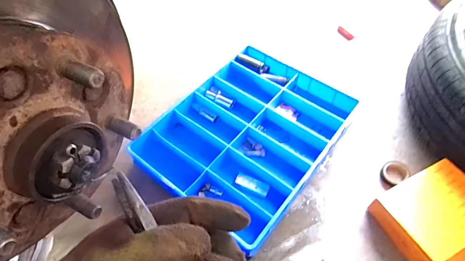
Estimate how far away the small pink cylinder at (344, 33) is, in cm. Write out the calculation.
Endpoints: (337, 28), (352, 39)
Physical size ~ 5.8 cm
Size in the image = sqrt((352 - 337)**2 + (39 - 28)**2) = 19 px
Focal length ~ 320 px
Depth = focal length * physical size / size in the image = 320 * 5.8 / 19 = 97.7 cm
